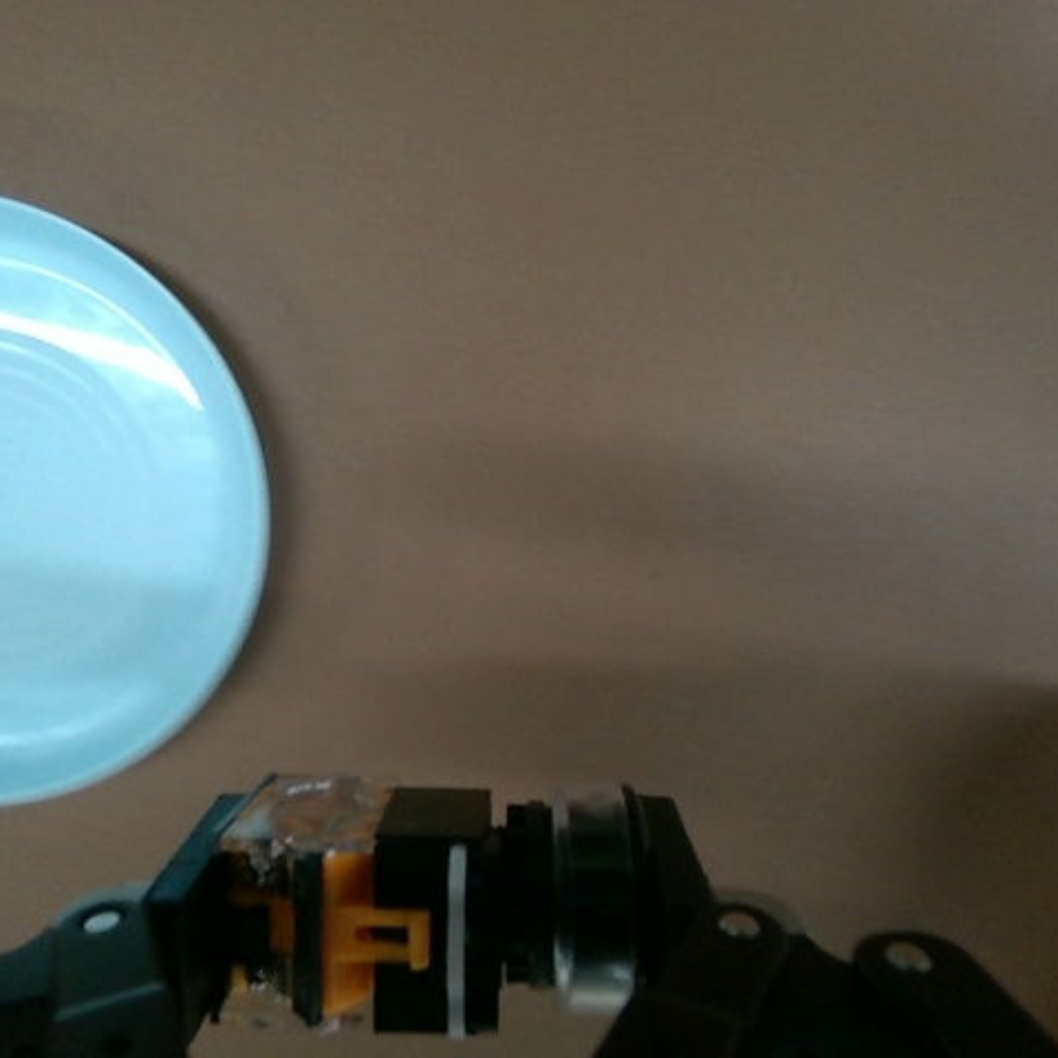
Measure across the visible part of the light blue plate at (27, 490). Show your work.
Physical span ≈ 18.1 cm
Edges: (26, 206), (26, 799)
Span in pixels = 799 - 206 = 593 px
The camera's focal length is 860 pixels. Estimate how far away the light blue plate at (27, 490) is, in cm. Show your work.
Depth = focal length × physical span / span in pixels = 860 × 18.1 / 593 = 26.2 cm
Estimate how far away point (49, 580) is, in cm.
27.2
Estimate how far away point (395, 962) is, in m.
0.123
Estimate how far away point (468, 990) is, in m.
0.123
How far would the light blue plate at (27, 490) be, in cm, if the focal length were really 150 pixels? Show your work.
Depth = focal length × physical span / span in pixels = 150 × 18.1 / 593 = 4.6 cm
